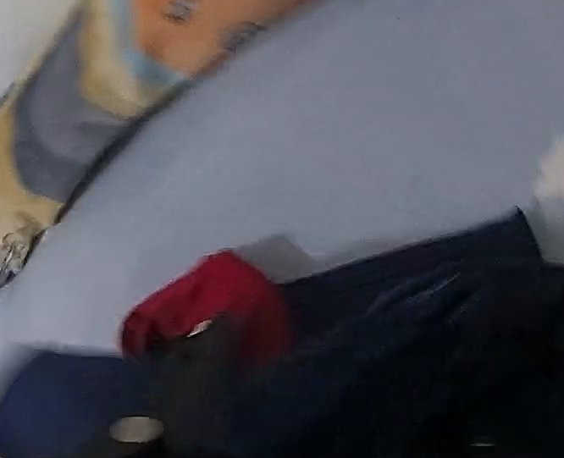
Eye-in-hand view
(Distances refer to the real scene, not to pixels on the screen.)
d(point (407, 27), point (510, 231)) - 16.1 centimetres
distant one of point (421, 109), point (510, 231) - Point (421, 109)
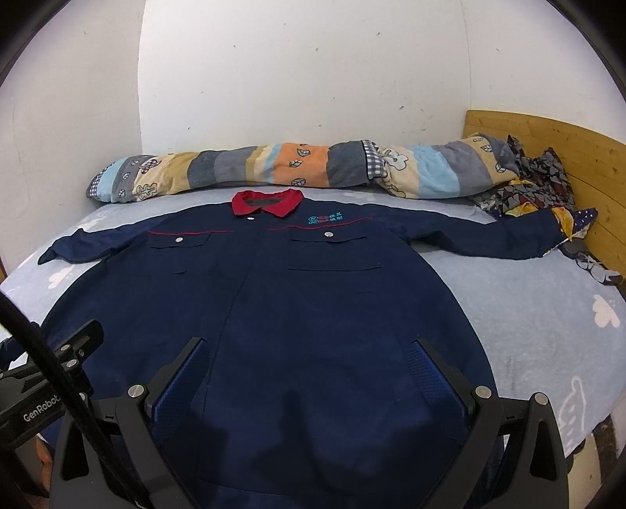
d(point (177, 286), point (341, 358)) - 22.4 centimetres
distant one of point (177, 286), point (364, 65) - Point (364, 65)
